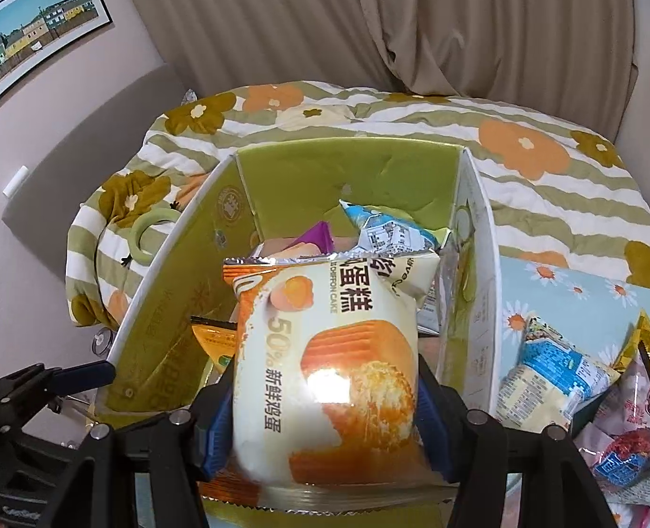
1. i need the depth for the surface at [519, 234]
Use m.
approximately 0.516 m
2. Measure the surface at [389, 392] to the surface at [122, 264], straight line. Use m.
approximately 0.834 m
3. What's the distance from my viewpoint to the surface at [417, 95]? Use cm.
approximately 94.1 cm
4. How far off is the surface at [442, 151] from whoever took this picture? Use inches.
approximately 9.5 in
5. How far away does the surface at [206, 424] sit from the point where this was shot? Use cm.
approximately 6.6 cm
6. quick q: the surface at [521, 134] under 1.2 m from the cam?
yes
